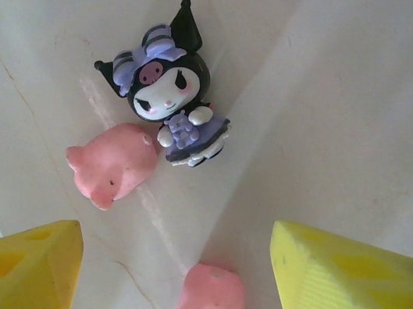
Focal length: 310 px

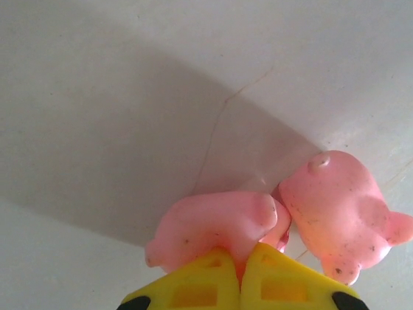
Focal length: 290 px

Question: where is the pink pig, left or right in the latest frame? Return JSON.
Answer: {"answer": "right"}

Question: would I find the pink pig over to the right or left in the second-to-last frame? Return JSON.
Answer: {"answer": "left"}

